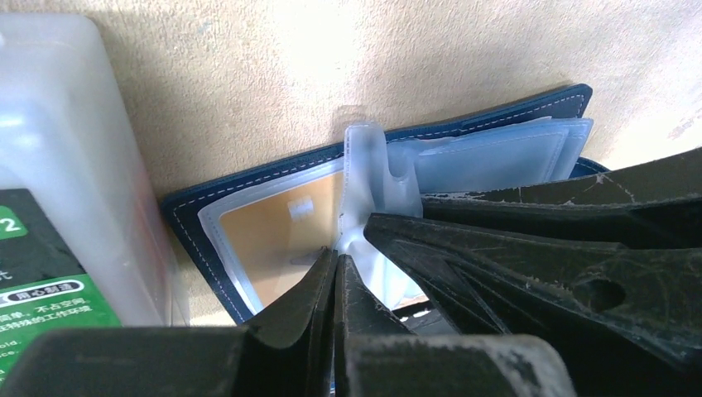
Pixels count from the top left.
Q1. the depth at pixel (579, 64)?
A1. 5.2 inches

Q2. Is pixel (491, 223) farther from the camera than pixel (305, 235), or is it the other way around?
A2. pixel (305, 235)

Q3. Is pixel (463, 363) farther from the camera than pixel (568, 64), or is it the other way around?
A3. pixel (568, 64)

